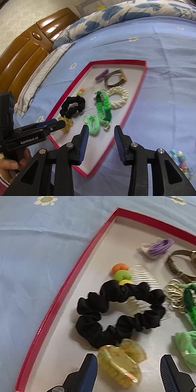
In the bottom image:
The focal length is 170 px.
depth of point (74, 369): 14.0 centimetres
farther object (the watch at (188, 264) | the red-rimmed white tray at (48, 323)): the watch
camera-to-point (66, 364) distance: 14.1 centimetres
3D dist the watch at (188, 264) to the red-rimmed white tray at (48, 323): 21.7 centimetres
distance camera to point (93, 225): 25.9 centimetres
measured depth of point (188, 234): 24.7 centimetres
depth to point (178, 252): 23.7 centimetres
